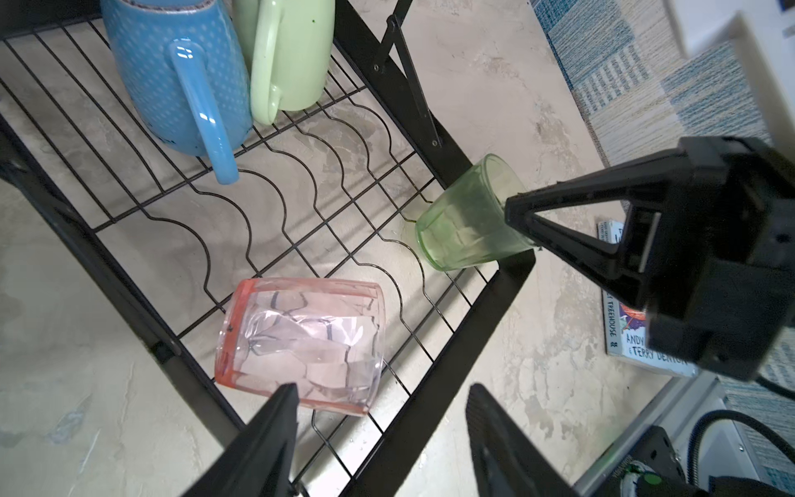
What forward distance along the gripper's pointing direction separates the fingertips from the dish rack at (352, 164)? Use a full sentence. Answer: The forward offset of the dish rack from the gripper's fingertips along the approach axis is 0.229 m.
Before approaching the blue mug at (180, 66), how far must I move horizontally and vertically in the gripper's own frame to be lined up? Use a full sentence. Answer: In the gripper's own frame, pointing the fingers straight at the blue mug at (180, 66) calls for a shift of 0.112 m to the left and 0.100 m up.
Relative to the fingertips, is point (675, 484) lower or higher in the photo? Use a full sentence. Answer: Point (675, 484) is lower in the photo.
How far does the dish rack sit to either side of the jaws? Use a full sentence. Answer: Measured sideways from the fingers, the position of the dish rack is 0.033 m to the left.
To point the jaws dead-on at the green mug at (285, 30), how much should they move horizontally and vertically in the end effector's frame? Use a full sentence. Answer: Lining the jaws up with the green mug at (285, 30) requires a translation of 0.069 m to the left and 0.124 m up.
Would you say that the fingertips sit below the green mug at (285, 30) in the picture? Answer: Yes.
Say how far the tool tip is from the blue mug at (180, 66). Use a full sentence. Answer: The straight-line distance between the gripper tips and the blue mug at (180, 66) is 0.189 m.
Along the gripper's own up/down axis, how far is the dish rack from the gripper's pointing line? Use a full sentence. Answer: To bring the jaws onto the dish rack vertically in the wrist view, the gripper should travel 0.024 m up.
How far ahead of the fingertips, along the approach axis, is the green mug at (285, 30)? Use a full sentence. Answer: In the gripper's forward direction, the gap from the tips to the green mug at (285, 30) measures 0.175 m.
